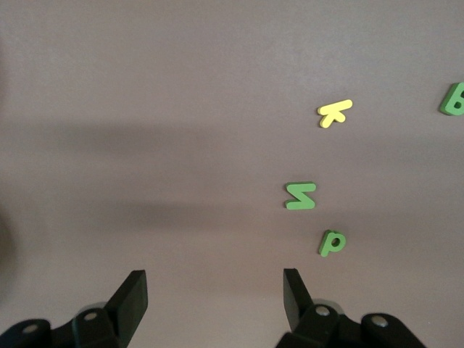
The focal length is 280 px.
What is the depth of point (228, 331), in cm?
36.0
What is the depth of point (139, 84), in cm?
27.4
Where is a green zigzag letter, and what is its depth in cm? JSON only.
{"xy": [297, 188], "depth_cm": 30.4}
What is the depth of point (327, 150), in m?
0.301
